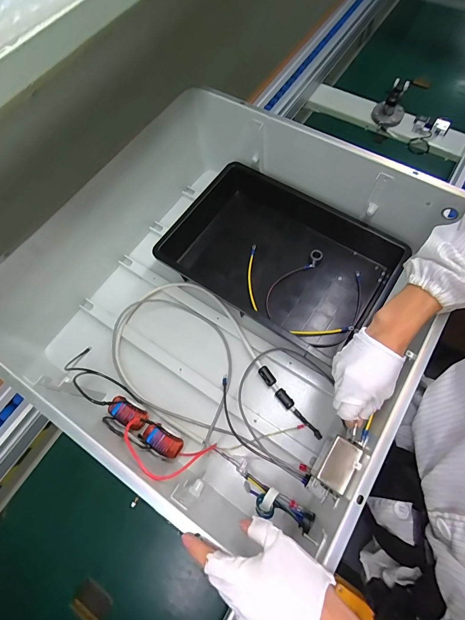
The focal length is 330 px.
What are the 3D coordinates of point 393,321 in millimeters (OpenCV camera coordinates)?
(210, 13, 413)

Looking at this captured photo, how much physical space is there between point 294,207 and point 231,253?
17.3cm

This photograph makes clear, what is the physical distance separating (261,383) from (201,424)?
5.33 inches

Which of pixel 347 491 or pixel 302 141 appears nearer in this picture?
pixel 347 491

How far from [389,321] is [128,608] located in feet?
3.225

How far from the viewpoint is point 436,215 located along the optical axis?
1.791ft

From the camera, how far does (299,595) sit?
0.316 metres

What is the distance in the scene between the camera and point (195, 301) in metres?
0.705

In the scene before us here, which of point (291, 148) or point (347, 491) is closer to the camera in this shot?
point (347, 491)

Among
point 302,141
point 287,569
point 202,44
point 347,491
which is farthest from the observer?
point 202,44

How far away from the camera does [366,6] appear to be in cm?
102.1

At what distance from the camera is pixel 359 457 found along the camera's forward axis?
16.09 inches

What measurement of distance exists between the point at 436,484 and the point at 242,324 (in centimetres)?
42.0

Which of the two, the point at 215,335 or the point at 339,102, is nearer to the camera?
the point at 215,335

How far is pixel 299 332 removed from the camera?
2.062ft

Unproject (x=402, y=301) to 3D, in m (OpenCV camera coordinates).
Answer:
(0.223, -0.012, 0.413)

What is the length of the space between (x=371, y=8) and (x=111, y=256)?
1.196 meters

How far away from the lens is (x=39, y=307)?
2.183 ft

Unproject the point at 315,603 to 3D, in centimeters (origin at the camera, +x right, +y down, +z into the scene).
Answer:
(7.9, 27.7, 31.3)

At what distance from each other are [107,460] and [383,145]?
1278 mm

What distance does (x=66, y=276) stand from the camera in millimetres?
700

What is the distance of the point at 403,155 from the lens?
1.083 meters

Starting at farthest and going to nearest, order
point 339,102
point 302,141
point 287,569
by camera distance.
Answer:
point 339,102, point 302,141, point 287,569
